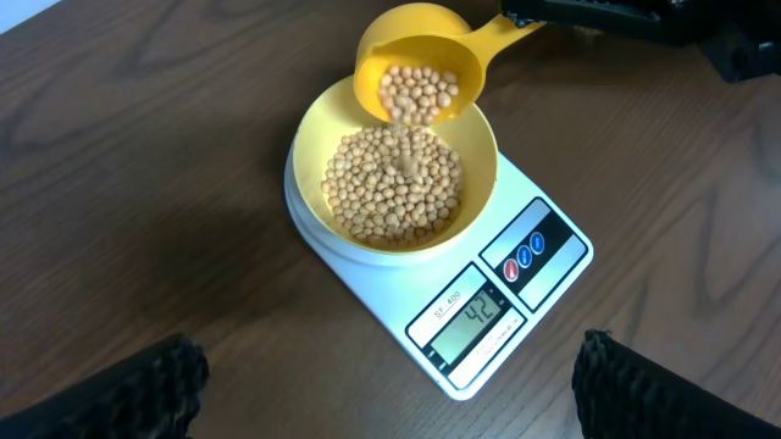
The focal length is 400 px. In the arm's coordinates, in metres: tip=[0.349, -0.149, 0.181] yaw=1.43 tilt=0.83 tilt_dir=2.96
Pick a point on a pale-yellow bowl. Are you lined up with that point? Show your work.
Pale-yellow bowl: at (314, 172)
Going straight down, the gripper lands at: (379, 370)
Error right in the picture ≈ -0.046 m
Error up in the picture ≈ 0.120 m
Picture right, in the arm's axes = (cos(yaw), sin(yaw)) = (cos(1.43), sin(1.43)) = (0.140, 0.990)
Picture up, in the arm's axes = (-sin(yaw), cos(yaw)) = (-0.990, 0.140)
Move = error right × picture right + error up × picture up = -0.046 × (0.140, 0.990) + 0.120 × (-0.990, 0.140) = (-0.125, -0.029) m
New position = tip + move = (0.349, -0.149) + (-0.125, -0.029) = (0.224, -0.178) m
Distance to move = √((-0.125)² + (-0.029)²) = 0.128 m
Lined up (within 0.02 m)? 0.128 ≥ 0.02, so no
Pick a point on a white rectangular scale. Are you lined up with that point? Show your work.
White rectangular scale: at (397, 296)
Going straight down, the gripper lands at: (379, 370)
Error right in the picture ≈ 0.011 m
Error up in the picture ≈ 0.047 m
Picture right, in the arm's axes = (cos(yaw), sin(yaw)) = (cos(1.43), sin(1.43)) = (0.140, 0.990)
Picture up, in the arm's axes = (-sin(yaw), cos(yaw)) = (-0.990, 0.140)
Move = error right × picture right + error up × picture up = 0.011 × (0.140, 0.990) + 0.047 × (-0.990, 0.140) = (-0.045, 0.017) m
New position = tip + move = (0.349, -0.149) + (-0.045, 0.017) = (0.304, -0.132) m
Distance to move = √((-0.045)² + 0.017²) = 0.048 m
Lined up (within 0.02 m)? 0.048 ≥ 0.02, so no
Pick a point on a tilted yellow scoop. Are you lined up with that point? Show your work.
Tilted yellow scoop: at (415, 31)
Going straight down, the gripper lands at: (379, 370)
Error right in the picture ≈ 0.011 m
Error up in the picture ≈ 0.151 m
Picture right, in the arm's axes = (cos(yaw), sin(yaw)) = (cos(1.43), sin(1.43)) = (0.140, 0.990)
Picture up, in the arm's axes = (-sin(yaw), cos(yaw)) = (-0.990, 0.140)
Move = error right × picture right + error up × picture up = 0.011 × (0.140, 0.990) + 0.151 × (-0.990, 0.140) = (-0.148, 0.032) m
New position = tip + move = (0.349, -0.149) + (-0.148, 0.032) = (0.201, -0.117) m
Distance to move = √((-0.148)² + 0.032²) = 0.151 m
Lined up (within 0.02 m)? 0.151 ≥ 0.02, so no
